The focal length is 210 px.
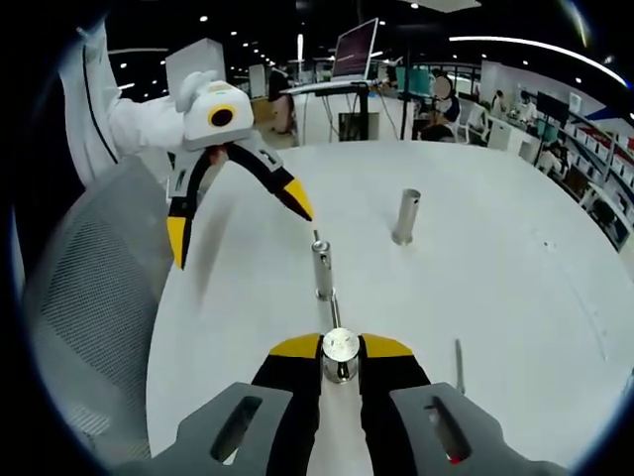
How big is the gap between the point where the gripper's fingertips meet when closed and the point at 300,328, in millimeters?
54

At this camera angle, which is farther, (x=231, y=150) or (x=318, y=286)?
(x=231, y=150)

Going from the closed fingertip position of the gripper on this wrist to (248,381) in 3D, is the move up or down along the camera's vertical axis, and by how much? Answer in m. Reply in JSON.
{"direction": "down", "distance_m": 0.049}

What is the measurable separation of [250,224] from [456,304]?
273 millimetres

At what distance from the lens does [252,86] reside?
3.872m

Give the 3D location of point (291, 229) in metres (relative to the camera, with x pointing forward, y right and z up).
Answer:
(0.266, -0.049, 0.017)

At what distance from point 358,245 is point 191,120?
0.223m

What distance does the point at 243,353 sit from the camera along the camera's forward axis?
15.0cm

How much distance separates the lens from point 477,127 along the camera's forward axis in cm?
218.7

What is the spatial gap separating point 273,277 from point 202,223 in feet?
0.584

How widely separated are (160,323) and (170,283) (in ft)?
0.191

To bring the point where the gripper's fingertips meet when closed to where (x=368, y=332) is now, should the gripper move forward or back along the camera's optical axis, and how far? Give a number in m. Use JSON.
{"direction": "forward", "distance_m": 0.038}

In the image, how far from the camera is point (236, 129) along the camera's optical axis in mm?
179

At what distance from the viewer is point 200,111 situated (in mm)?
136

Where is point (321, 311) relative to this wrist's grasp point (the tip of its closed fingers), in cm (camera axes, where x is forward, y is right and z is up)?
(5.5, -1.2, 0.0)

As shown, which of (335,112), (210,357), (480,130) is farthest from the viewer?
(480,130)

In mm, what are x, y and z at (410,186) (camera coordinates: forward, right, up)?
(340, 141, 97)

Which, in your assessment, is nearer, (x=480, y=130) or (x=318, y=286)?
(x=318, y=286)

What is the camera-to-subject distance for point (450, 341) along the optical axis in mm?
148

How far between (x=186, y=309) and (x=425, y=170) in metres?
0.473

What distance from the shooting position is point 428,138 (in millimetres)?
1987

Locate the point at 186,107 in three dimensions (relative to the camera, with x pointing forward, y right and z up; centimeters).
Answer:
(13.9, -14.2, 13.3)

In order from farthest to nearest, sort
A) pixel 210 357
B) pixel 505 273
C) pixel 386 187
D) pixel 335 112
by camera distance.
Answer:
pixel 335 112 > pixel 386 187 > pixel 505 273 > pixel 210 357

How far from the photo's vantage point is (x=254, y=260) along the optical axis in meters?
0.230

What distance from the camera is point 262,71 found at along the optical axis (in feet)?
12.013

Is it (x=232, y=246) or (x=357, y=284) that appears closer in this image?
(x=357, y=284)

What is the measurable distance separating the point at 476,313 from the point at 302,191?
224 millimetres
